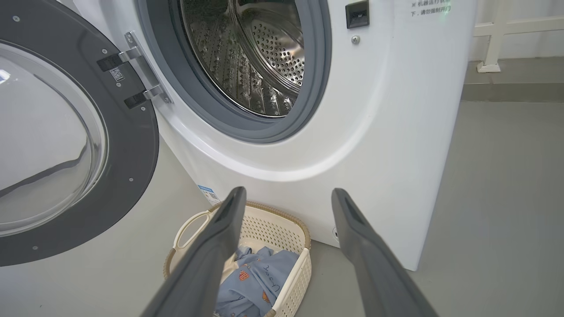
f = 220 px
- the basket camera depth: 45 cm
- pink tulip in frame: no
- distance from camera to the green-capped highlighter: green-capped highlighter not found
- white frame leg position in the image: (494, 48)
